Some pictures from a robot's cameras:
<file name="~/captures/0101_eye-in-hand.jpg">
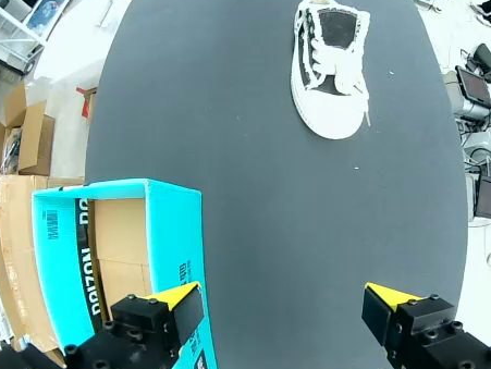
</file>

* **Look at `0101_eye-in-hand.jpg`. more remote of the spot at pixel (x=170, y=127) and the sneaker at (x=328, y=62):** the spot at pixel (x=170, y=127)
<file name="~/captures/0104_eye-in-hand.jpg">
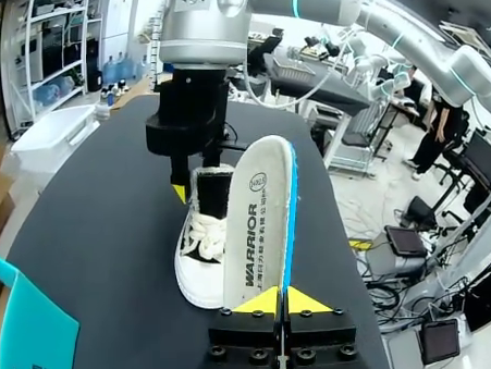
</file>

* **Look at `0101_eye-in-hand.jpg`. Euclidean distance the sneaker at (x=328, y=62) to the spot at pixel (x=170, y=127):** 245 mm
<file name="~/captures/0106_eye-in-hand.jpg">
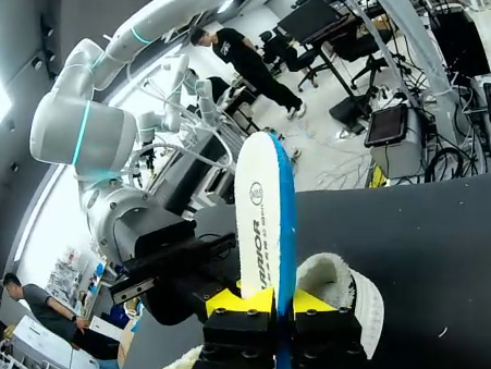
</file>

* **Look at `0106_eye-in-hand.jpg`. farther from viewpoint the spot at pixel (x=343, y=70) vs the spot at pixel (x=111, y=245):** the spot at pixel (x=343, y=70)
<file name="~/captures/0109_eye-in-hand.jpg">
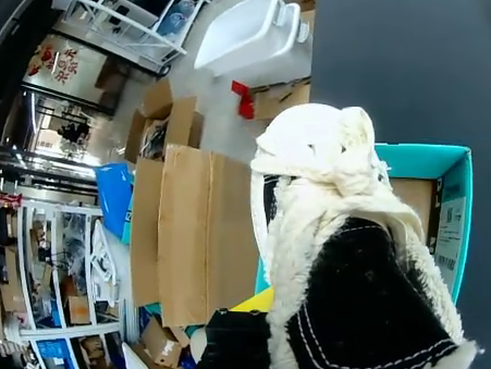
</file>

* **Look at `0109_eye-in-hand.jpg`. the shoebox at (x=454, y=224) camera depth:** 152 mm
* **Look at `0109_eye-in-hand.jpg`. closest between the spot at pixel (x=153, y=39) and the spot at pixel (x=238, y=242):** the spot at pixel (x=238, y=242)
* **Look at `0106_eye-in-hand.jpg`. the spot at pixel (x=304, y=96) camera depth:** 2992 mm
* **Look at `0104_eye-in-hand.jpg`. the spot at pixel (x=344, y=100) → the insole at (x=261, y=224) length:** 1519 mm
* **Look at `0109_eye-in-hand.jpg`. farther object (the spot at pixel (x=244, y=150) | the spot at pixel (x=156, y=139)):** the spot at pixel (x=156, y=139)
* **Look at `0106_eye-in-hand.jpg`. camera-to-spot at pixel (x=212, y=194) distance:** 2169 mm
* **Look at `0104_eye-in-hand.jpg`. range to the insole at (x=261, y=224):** 134 mm
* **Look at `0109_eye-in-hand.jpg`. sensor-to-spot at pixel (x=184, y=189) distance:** 567 mm
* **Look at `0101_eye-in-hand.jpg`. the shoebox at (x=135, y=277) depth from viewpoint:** 326 mm
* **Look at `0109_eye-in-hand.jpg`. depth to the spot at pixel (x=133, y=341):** 1556 mm
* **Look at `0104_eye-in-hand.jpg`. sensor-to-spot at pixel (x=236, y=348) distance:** 68 mm
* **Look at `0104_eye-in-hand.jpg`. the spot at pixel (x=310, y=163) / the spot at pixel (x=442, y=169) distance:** 3213 mm
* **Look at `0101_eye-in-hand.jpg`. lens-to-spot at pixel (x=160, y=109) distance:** 350 mm
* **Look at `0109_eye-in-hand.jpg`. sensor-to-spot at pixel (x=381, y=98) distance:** 331 mm
